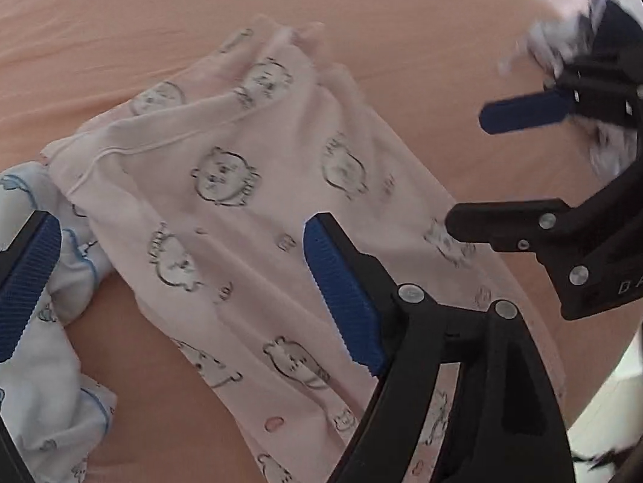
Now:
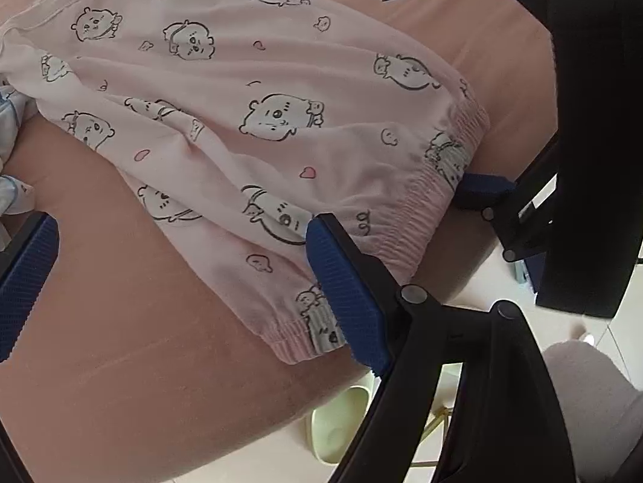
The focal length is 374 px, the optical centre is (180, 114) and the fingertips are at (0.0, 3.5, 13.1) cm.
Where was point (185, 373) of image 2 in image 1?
out of view
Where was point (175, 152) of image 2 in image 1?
[314, 436]
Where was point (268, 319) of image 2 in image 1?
out of view
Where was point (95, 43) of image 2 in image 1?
[220, 213]
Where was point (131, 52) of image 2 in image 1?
[268, 247]
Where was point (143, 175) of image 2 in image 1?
[269, 447]
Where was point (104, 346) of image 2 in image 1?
out of view
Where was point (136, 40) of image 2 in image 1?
[274, 227]
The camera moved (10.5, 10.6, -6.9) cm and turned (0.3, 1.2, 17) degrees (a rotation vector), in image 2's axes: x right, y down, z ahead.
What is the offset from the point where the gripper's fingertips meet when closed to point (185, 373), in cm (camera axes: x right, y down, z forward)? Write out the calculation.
Same point in image 1: out of view, so can't triangulate
Estimated depth ~ 15.4 cm
Right of the camera ~ 0.3 cm
Down from the camera ~ 13.0 cm
From the fingertips = (right, down, depth) - fingertips = (0.3, 13.0, 15.4) - (0.0, 3.5, 13.1) = (0.3, 9.5, 2.3) cm
Between the fingers? no
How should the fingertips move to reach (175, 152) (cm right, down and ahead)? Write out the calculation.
Same point in image 1: (314, 436)
Lens distortion: too large to triangulate
Estimated depth ~ 19.7 cm
Right of the camera = (x - centre x) * depth / focal length = (175 - 180) * 19.7 / 374 = -0.3 cm
Down from the camera = (y - centre y) * depth / focal length = (152 - 114) * 19.7 / 374 = 2.0 cm
From the fingertips = (right, down, depth) - fingertips = (-0.3, 2.0, 19.7) - (0.0, 3.5, 13.1) = (-0.3, -1.5, 6.6) cm
Between the fingers? no
